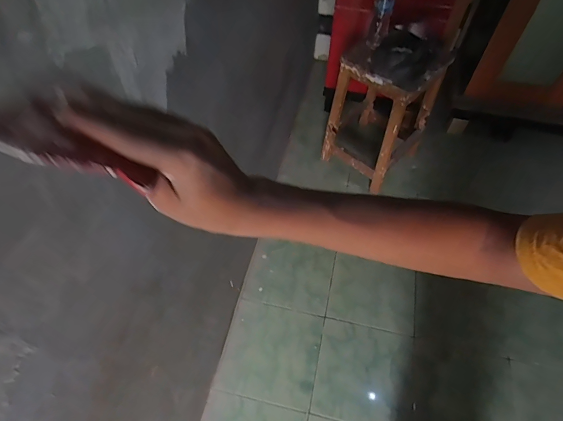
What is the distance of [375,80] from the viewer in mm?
1201

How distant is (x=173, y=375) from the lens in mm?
804

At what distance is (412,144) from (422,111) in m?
0.134

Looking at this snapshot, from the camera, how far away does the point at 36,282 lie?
35.4 cm

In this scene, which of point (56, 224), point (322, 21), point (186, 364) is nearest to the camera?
point (56, 224)

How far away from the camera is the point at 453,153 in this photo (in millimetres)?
1568

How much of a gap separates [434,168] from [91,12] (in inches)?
58.52

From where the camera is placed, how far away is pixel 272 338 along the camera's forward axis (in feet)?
3.954

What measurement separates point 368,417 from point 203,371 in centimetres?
50.7

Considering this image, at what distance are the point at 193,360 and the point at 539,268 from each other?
82.4cm

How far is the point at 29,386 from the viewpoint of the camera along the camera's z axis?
0.373m

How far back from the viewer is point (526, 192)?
5.422 feet

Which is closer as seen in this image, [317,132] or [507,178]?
[507,178]

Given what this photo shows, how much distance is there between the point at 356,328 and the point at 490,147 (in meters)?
1.003

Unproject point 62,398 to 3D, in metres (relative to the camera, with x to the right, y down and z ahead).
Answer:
(-0.257, 0.220, 0.431)

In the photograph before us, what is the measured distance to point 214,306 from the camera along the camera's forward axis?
1.047 metres

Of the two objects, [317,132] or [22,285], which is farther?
[317,132]

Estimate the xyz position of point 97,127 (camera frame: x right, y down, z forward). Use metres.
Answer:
(-0.125, -0.057, 0.250)

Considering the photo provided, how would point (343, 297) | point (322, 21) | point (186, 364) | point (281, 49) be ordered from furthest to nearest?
1. point (322, 21)
2. point (281, 49)
3. point (343, 297)
4. point (186, 364)

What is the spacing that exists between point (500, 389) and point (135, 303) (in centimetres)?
113.2

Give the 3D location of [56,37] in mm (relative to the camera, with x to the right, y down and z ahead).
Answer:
(-197, -152, 323)

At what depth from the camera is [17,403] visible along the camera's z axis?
1.191ft

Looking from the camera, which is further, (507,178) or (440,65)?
(507,178)
